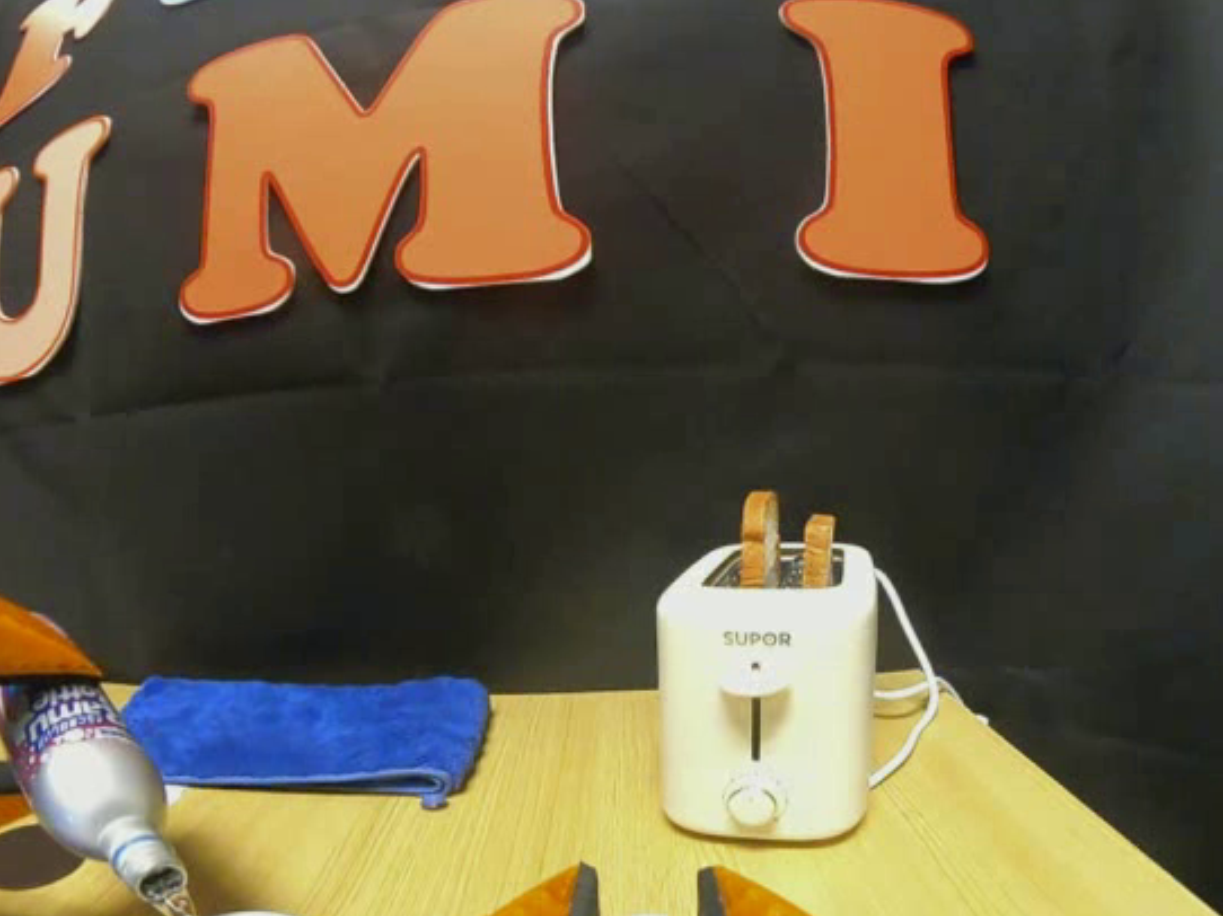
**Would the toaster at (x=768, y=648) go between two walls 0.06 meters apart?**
Nope.

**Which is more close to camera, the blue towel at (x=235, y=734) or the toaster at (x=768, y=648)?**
toaster

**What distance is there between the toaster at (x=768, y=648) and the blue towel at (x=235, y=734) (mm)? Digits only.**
427

